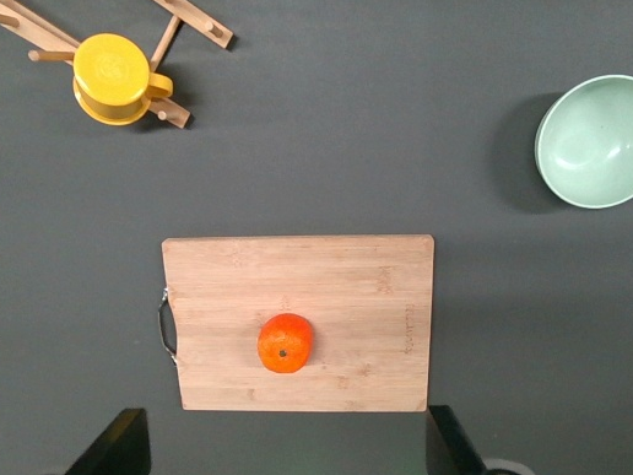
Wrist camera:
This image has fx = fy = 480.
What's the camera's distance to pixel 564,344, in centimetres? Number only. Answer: 59.6
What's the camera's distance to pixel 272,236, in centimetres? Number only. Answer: 58.8
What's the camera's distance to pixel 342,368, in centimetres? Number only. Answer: 61.2
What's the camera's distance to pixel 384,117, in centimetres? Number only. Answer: 54.9
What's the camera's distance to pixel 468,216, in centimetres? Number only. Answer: 56.8
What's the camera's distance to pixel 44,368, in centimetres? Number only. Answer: 65.1
